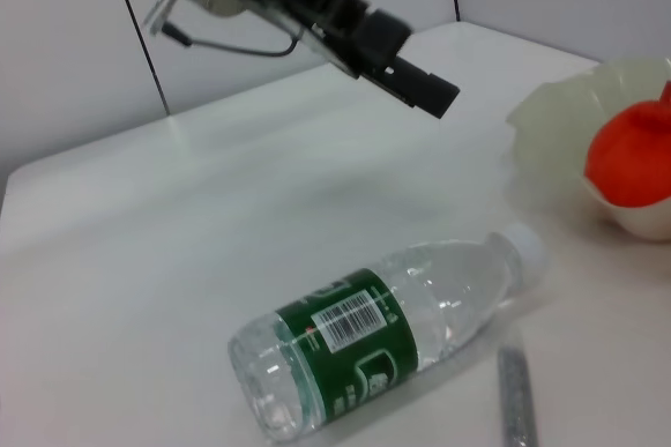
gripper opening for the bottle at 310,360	0.057 m.
